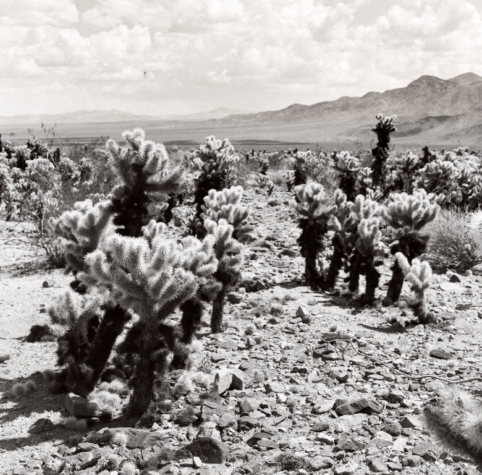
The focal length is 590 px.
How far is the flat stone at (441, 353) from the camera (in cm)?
569.9
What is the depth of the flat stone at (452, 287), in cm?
835.2
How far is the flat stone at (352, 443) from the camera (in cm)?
403.1
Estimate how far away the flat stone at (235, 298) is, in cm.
752.3
